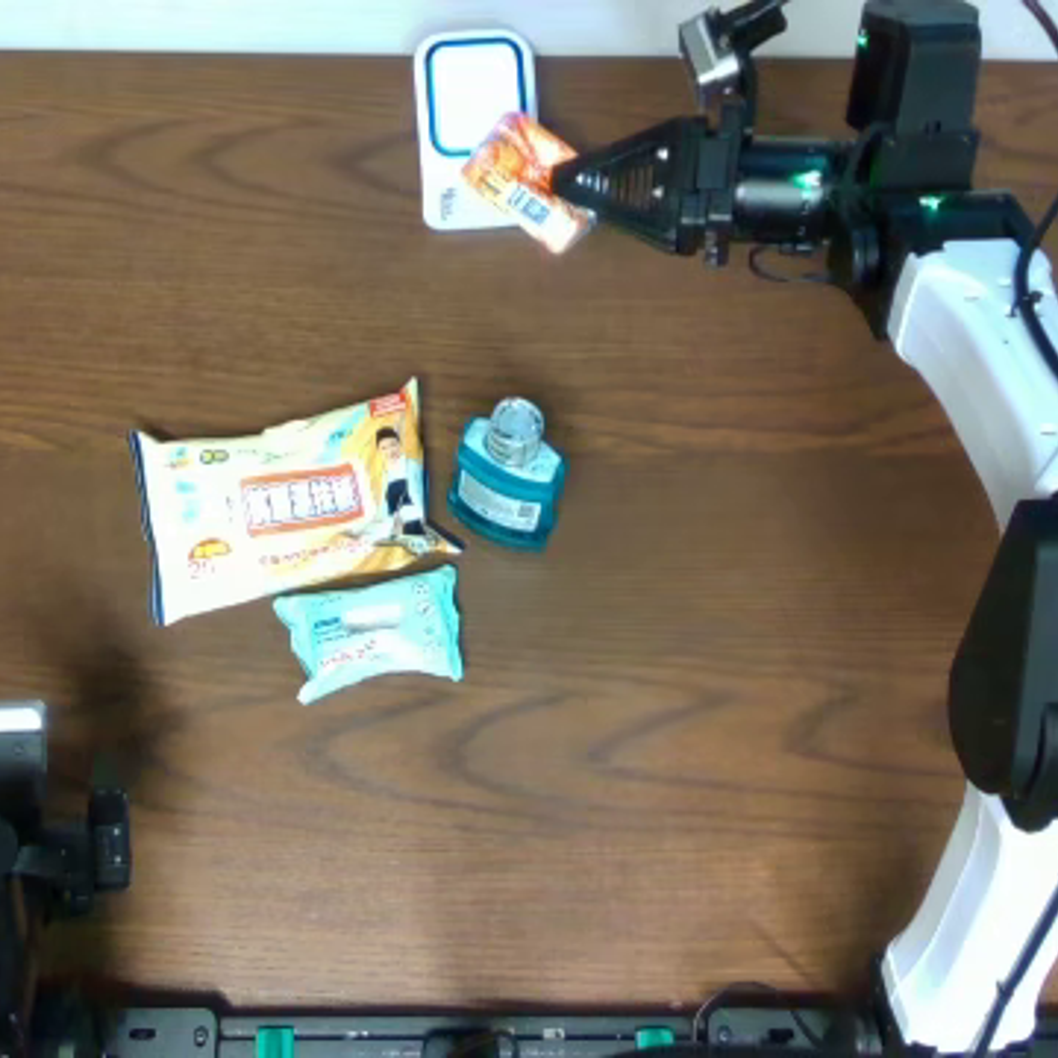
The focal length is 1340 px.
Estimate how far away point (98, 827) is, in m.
0.741
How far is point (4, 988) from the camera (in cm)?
63.0
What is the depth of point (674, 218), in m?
0.735
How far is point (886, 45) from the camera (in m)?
0.670
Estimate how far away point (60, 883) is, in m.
0.726
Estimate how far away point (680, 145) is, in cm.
73.6
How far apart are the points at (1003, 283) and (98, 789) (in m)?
0.523
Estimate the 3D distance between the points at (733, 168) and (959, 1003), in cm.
43.1
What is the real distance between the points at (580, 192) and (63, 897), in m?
0.487
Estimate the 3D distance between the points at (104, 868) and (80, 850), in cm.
4.1
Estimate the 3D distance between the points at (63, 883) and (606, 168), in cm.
49.8
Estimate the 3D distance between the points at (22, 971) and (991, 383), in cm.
52.0
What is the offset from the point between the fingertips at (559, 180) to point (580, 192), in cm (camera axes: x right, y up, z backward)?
1.1, -0.9, 0.9
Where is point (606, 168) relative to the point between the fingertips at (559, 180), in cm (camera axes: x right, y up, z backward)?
2.5, 0.4, 1.1
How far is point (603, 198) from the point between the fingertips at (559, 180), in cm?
3.0
